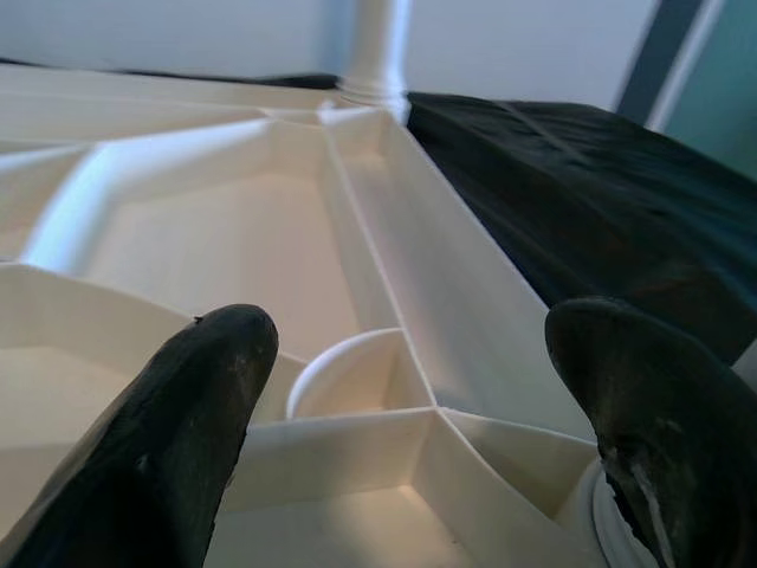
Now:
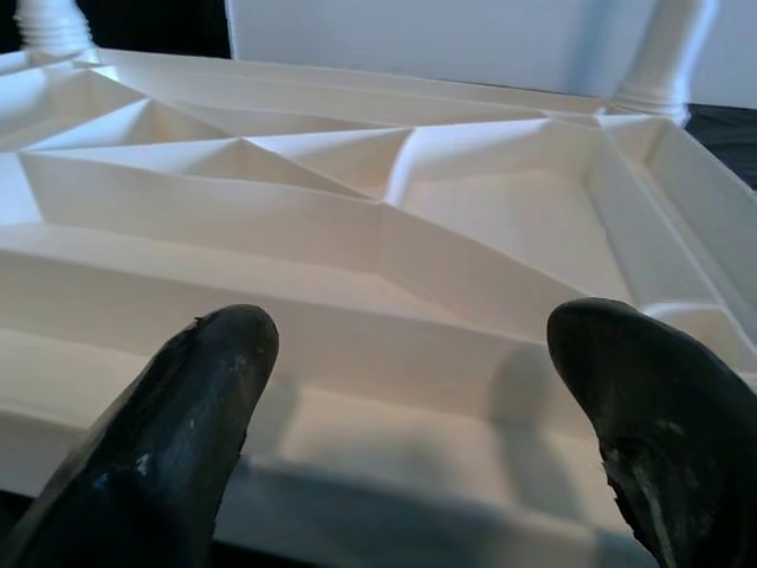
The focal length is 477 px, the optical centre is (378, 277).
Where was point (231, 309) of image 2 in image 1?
on the gripper
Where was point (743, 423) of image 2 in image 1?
on the gripper
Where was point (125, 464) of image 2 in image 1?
on the gripper
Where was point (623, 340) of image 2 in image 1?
on the gripper
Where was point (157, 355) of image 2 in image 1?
on the gripper
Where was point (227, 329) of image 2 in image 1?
on the gripper
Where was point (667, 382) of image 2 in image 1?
on the gripper
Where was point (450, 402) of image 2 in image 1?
out of view
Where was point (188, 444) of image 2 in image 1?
on the gripper
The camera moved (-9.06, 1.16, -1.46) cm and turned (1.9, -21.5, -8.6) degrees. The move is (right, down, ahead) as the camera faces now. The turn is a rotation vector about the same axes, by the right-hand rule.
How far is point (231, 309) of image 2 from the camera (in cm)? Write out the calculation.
In image 1: it moves with the camera, so can't triangulate
Estimated depth ~ 9.4 cm
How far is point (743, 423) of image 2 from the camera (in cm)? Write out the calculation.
In image 1: it moves with the camera, so can't triangulate
Estimated depth ~ 6.0 cm
